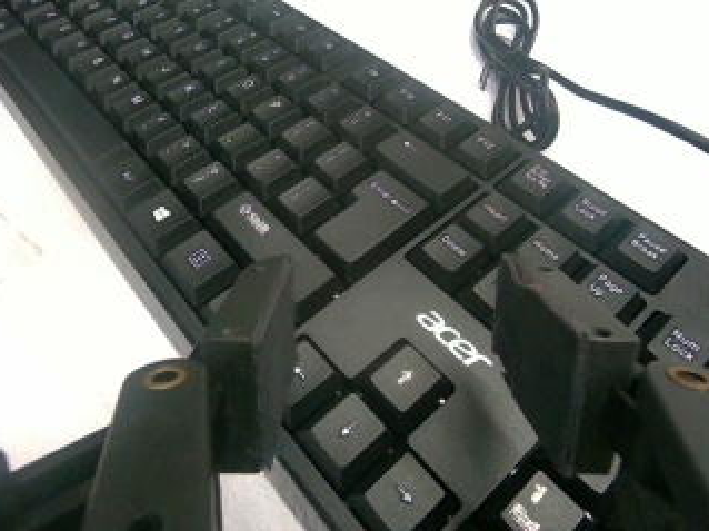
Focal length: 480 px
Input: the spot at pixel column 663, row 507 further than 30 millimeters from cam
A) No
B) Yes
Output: B)
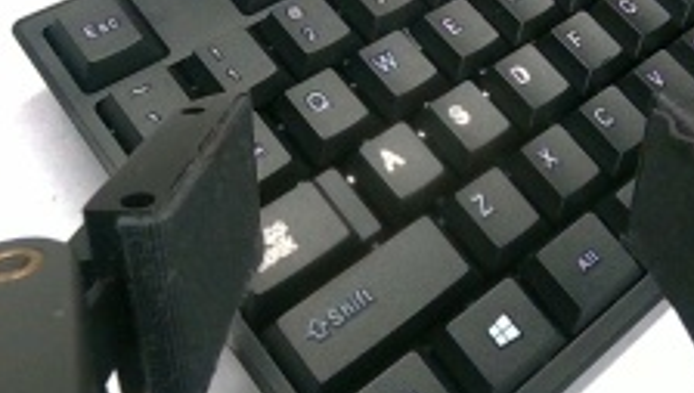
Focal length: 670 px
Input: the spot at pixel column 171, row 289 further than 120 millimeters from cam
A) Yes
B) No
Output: B)
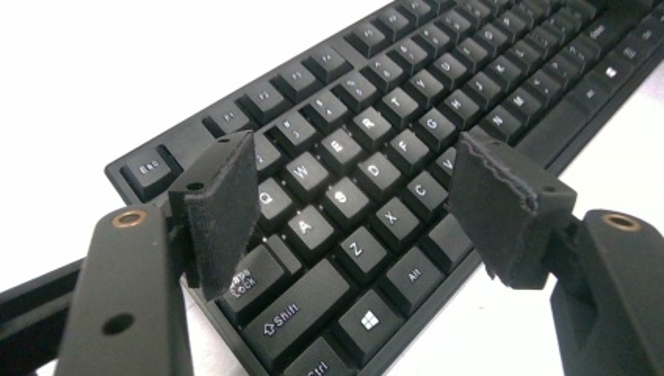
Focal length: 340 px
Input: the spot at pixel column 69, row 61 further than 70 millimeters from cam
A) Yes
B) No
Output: A)
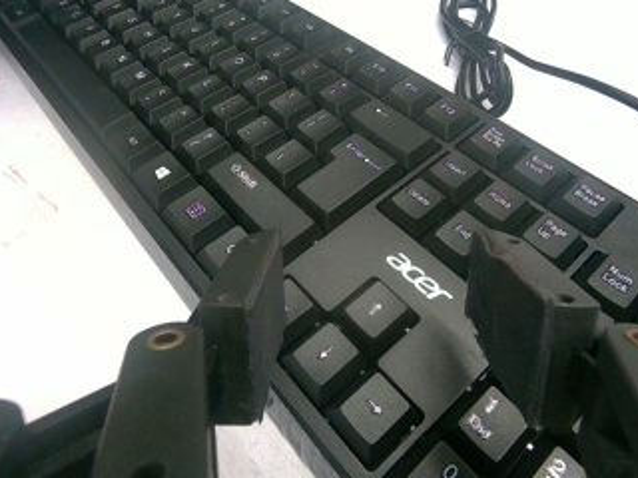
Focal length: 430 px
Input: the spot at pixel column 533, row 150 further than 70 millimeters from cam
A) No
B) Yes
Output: B)
